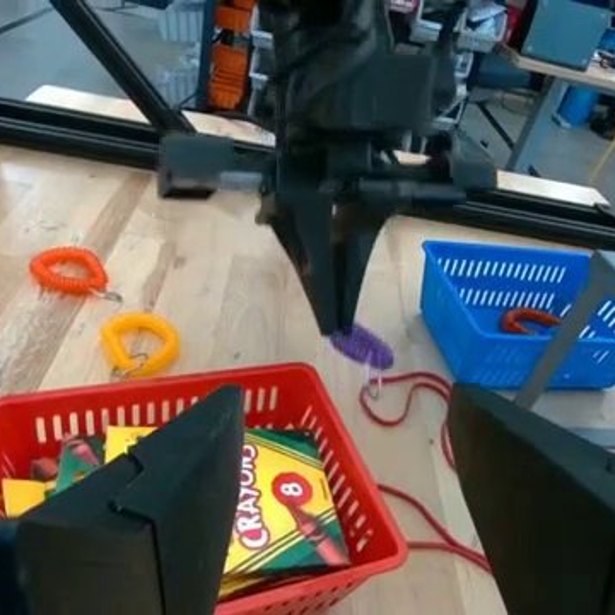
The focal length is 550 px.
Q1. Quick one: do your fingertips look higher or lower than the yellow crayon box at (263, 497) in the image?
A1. higher

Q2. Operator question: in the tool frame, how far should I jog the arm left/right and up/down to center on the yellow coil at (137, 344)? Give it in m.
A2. left: 0.111 m and down: 0.092 m

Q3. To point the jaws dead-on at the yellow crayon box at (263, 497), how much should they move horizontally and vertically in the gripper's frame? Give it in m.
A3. left: 0.022 m and down: 0.100 m

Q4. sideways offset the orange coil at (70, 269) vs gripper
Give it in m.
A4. left: 0.174 m

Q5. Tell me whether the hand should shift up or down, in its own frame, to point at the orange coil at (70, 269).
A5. down

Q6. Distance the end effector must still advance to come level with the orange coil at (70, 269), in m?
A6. approximately 0.296 m

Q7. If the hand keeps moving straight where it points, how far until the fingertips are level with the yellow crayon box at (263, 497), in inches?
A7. approximately 3.7 in

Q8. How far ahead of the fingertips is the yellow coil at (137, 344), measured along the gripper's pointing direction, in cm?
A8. approximately 23.2 cm

